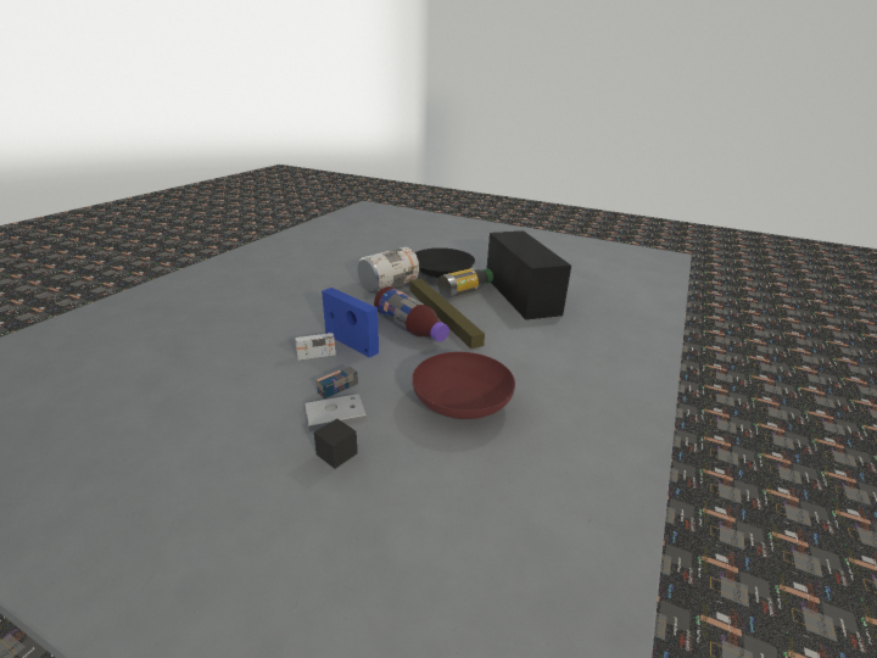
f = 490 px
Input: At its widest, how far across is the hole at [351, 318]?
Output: 2.5 centimetres
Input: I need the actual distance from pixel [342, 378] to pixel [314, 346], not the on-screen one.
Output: 10.3 centimetres
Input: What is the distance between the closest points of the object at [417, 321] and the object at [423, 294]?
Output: 2.7 centimetres
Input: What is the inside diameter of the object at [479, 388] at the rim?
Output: 13.8 centimetres
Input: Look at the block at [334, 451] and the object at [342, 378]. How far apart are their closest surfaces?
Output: 9.0 centimetres
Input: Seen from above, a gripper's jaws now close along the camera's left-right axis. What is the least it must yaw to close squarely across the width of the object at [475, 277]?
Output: 54 deg
